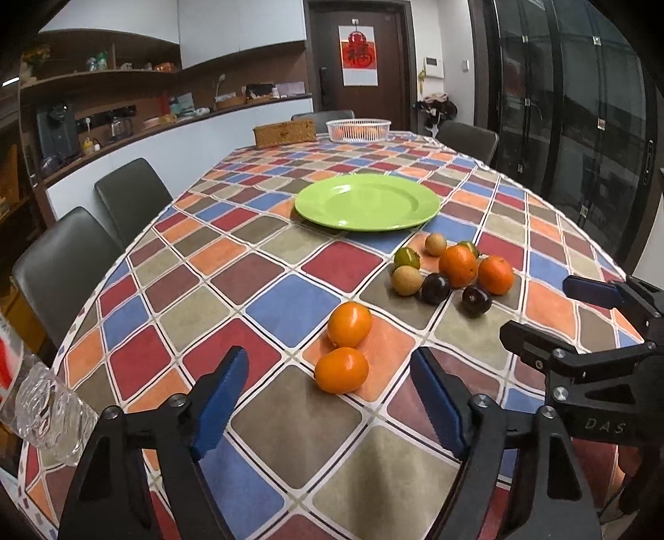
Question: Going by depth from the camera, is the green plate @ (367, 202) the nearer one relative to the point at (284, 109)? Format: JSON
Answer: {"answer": true}

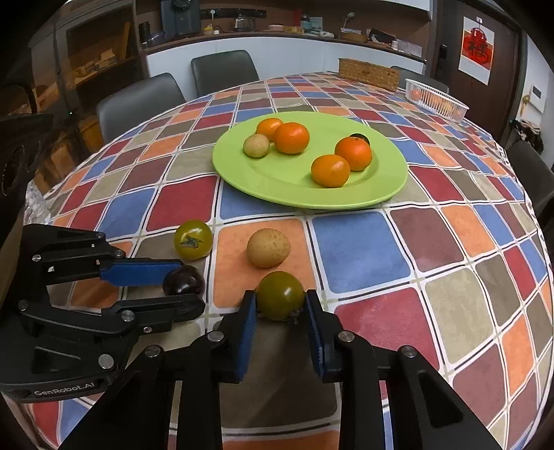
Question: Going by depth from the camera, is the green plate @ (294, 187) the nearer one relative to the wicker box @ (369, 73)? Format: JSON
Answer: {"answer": true}

